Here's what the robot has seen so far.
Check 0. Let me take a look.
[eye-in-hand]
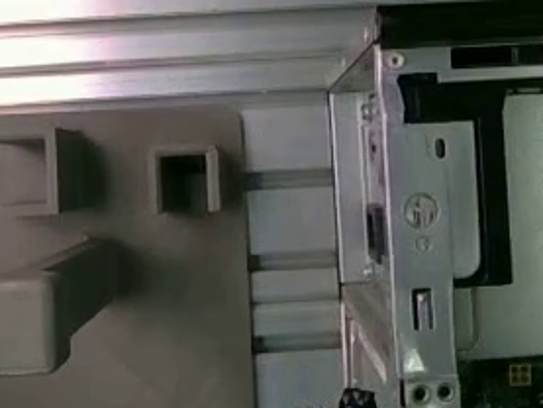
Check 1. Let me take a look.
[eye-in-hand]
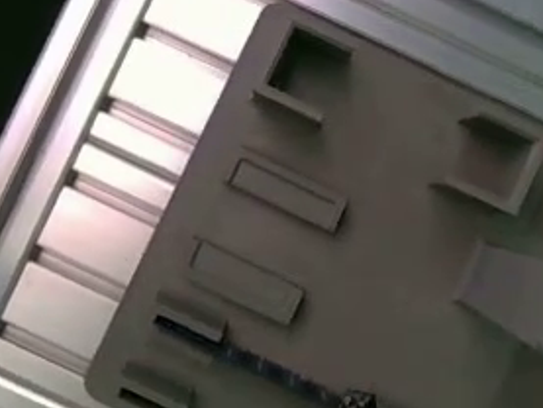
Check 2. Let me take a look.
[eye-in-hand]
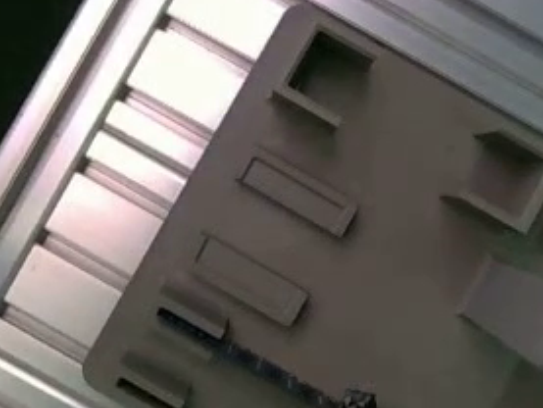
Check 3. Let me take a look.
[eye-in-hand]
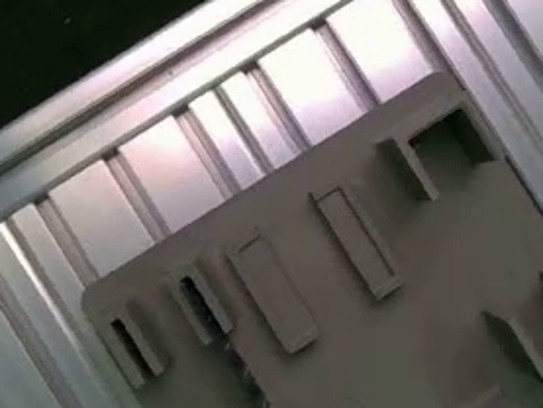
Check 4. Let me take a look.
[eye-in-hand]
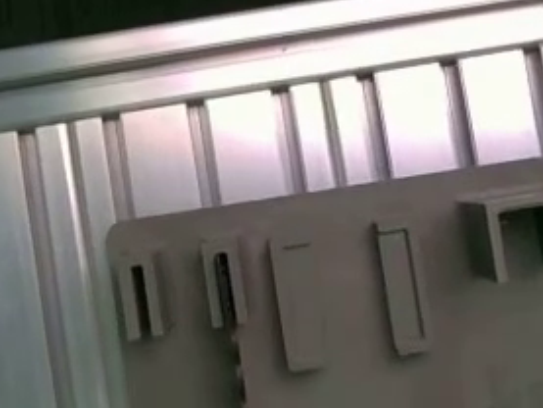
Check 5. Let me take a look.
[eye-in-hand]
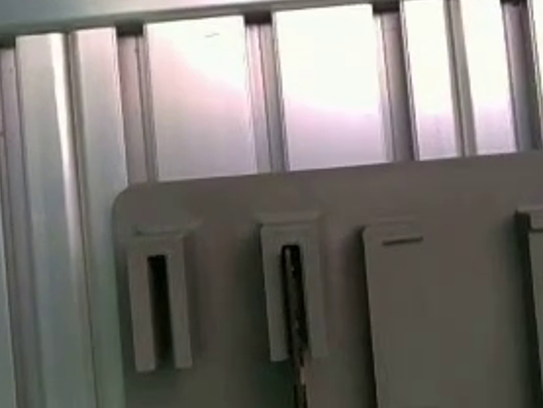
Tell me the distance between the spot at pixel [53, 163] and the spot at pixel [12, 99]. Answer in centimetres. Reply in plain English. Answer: The distance from the spot at pixel [53, 163] to the spot at pixel [12, 99] is 2.4 cm.
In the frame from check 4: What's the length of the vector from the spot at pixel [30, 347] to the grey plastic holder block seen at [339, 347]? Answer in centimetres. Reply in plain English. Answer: The direct distance between the spot at pixel [30, 347] and the grey plastic holder block seen at [339, 347] works out to 14.0 cm.
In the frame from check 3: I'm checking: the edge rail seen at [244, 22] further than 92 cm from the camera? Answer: no
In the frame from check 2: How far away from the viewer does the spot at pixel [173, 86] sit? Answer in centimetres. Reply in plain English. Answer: The spot at pixel [173, 86] sits 37.6 cm from the camera.
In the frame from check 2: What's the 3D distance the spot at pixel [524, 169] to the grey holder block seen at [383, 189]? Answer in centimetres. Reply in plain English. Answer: As the crow flies, the spot at pixel [524, 169] to the grey holder block seen at [383, 189] is 6.6 cm.
